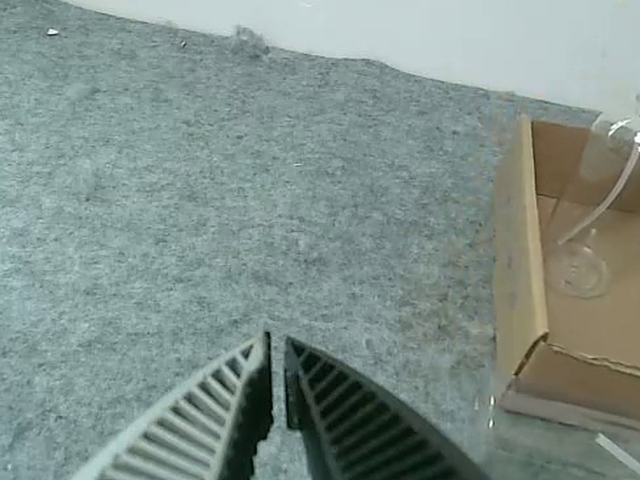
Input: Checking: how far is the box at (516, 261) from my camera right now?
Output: 29.8 cm
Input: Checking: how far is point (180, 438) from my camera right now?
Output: 9.7 cm
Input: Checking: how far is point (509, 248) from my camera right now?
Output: 31.6 cm
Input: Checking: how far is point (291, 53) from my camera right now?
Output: 53.3 cm
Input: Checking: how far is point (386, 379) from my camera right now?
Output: 28.4 cm
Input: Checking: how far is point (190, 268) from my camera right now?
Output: 33.4 cm
